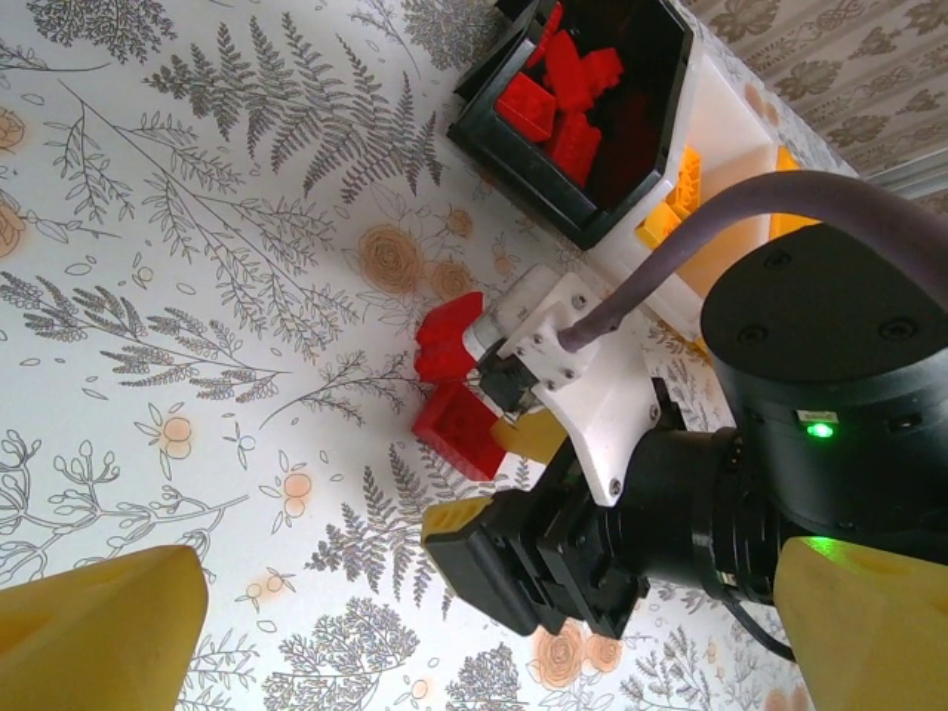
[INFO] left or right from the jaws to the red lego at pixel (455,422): Left.
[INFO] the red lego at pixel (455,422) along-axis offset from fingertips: 18.7cm.
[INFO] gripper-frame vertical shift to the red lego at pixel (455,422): Down 9.1cm.
